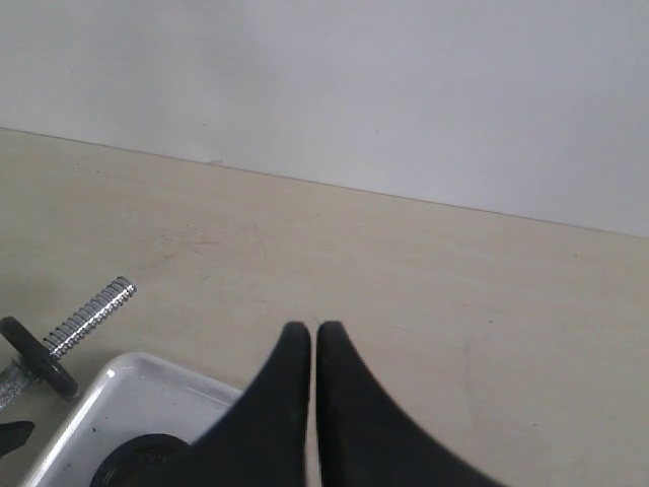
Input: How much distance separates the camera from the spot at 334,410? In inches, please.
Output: 3.2 in
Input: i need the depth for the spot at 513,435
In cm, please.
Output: 46.7 cm
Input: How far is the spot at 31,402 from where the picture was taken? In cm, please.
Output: 45.8 cm
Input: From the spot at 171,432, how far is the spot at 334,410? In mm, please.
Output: 420 mm
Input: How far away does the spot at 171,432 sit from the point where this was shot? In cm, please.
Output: 44.6 cm
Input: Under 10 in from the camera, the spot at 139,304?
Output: No
